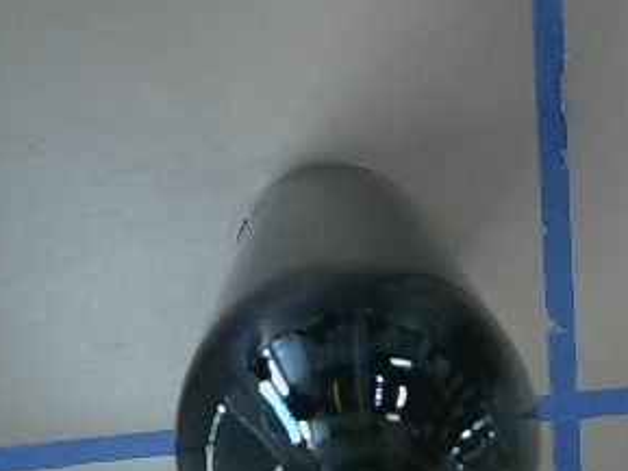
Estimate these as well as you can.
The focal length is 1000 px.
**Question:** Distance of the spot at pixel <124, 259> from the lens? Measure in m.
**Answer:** 0.347

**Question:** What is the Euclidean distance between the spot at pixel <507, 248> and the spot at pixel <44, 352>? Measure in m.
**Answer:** 0.166

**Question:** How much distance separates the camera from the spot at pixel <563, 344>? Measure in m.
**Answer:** 0.352

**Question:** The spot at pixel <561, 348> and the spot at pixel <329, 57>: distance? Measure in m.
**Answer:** 0.129

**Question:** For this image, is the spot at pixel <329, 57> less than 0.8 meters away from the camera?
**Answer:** Yes

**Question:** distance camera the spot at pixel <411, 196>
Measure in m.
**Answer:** 0.338

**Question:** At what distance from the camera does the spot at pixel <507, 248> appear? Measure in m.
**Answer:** 0.344

